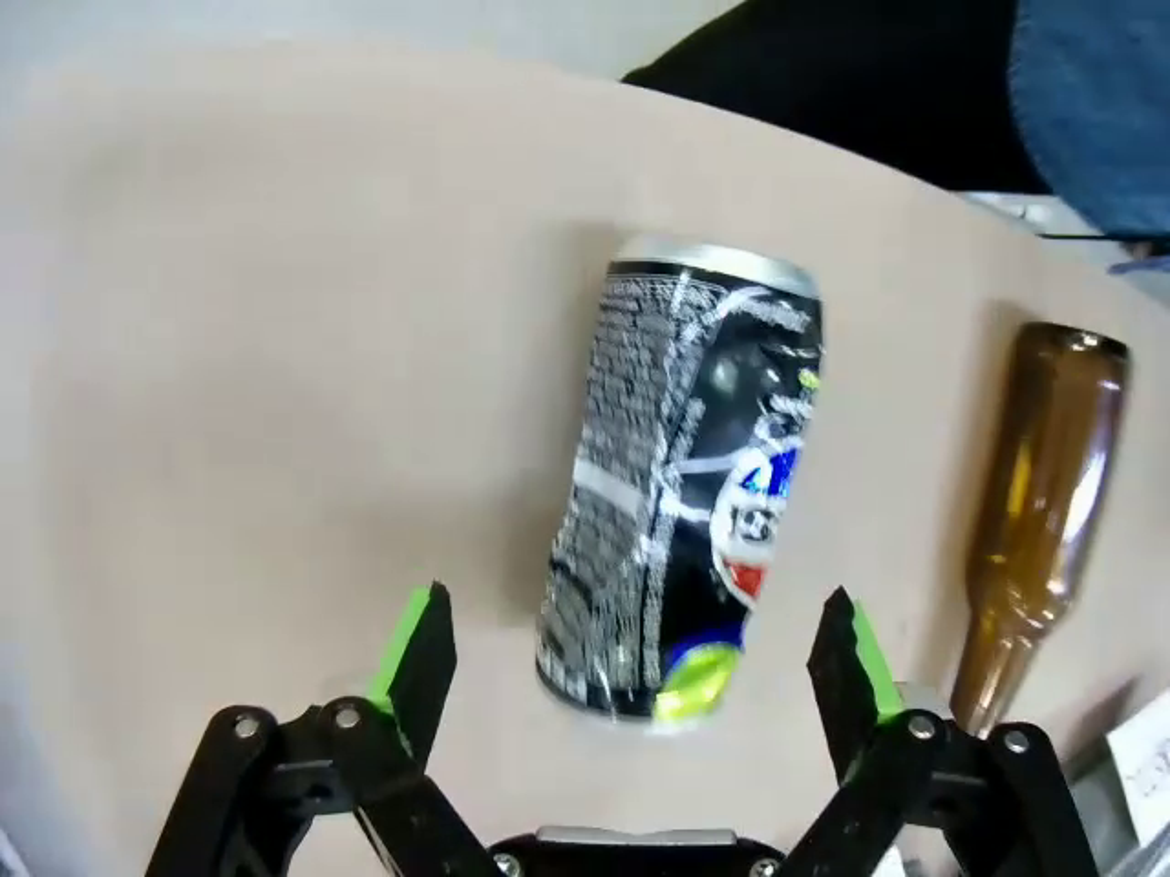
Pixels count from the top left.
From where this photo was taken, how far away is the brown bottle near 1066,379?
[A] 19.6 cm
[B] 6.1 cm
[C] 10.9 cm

[A] 19.6 cm

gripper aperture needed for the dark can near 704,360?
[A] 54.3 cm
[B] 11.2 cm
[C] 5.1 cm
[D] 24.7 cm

[C] 5.1 cm

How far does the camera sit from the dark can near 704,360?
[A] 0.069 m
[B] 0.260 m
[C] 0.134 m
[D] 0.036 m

[C] 0.134 m

